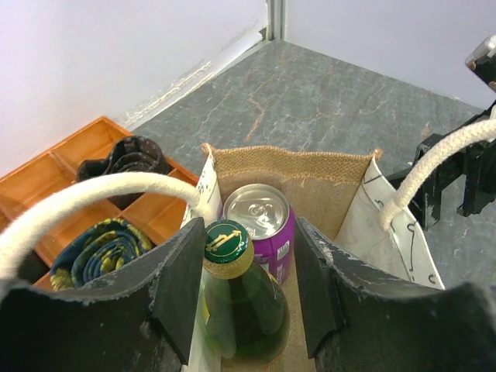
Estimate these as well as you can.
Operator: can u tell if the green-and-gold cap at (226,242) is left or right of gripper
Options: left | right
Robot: left
